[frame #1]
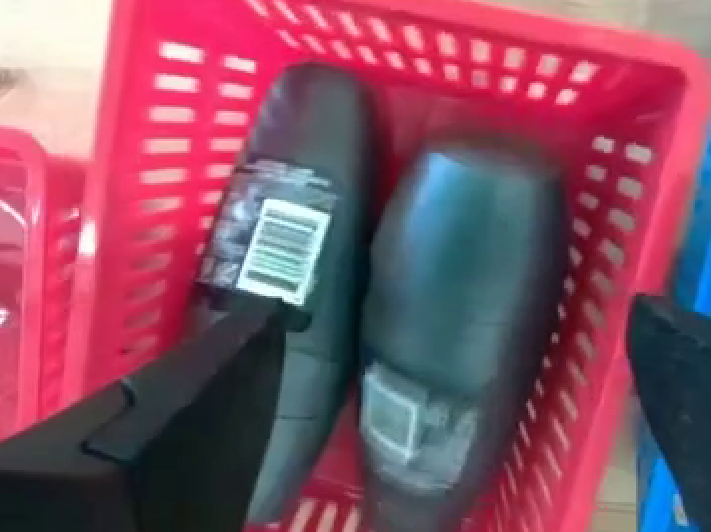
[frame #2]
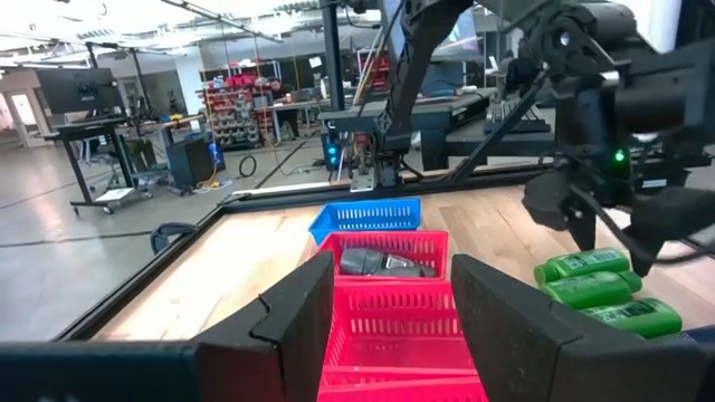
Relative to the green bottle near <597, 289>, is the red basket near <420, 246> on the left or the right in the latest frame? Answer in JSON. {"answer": "left"}
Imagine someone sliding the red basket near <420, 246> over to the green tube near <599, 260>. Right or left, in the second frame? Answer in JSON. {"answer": "right"}
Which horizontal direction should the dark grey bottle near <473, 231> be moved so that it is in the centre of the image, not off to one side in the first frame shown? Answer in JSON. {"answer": "left"}
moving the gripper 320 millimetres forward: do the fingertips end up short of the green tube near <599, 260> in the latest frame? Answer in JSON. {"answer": false}
